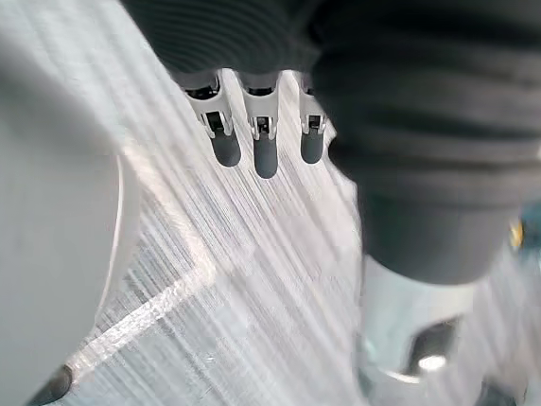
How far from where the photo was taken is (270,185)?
2.126 feet

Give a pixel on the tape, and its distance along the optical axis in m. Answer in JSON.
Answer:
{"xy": [154, 305], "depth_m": 0.518}

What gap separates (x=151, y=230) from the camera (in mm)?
518

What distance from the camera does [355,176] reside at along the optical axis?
0.226ft

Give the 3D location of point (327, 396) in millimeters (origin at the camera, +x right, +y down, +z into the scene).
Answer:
(142, 472, 683)

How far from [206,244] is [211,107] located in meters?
0.47

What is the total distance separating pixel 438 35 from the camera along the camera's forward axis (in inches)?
1.85

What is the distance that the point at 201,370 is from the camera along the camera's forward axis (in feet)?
1.81

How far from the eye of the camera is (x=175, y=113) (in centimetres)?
54.9

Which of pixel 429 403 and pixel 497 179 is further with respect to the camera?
pixel 429 403

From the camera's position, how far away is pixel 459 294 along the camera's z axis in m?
0.08

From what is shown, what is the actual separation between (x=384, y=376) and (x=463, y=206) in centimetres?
8.8

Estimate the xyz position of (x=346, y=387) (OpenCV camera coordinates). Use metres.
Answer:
(0.196, 0.471, 0.710)

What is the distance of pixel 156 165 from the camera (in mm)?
525

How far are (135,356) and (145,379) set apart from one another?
0.04 m

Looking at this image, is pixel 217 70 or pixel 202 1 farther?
pixel 217 70

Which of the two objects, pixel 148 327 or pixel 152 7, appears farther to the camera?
pixel 148 327

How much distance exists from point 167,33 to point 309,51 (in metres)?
0.04
